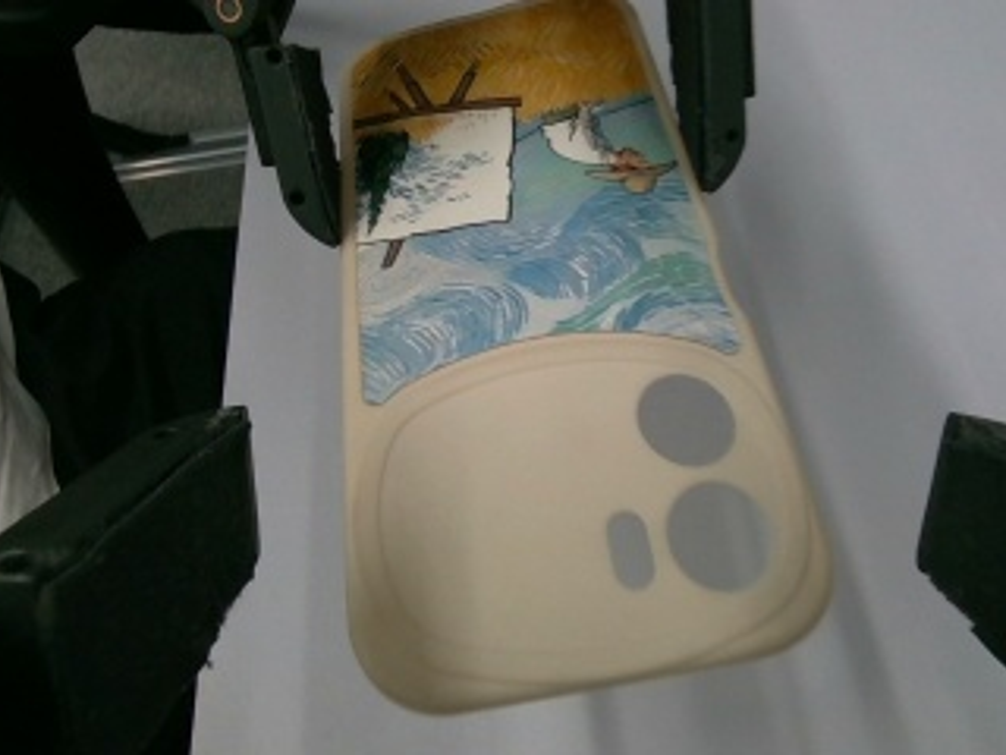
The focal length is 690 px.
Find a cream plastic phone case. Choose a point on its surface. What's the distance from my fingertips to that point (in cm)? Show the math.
Where the fingertips would meet: pixel (571, 417), depth ≈ 11.2 cm
Cream plastic phone case: pixel (586, 542), depth ≈ 11.1 cm
Forward = object depth − fingertip depth = 11.1 − 11.2 = -0.1 cm
Right of the fingertips ≈ 0.2 cm
Down from the fingertips ≈ 2.0 cm
Distance = √(forward² + right² + down²) = √((-0.1)² + 0.2² + 2.0²) = 2.0 cm
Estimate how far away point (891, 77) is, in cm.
29.0
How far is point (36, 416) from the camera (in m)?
0.310
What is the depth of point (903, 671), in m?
0.188
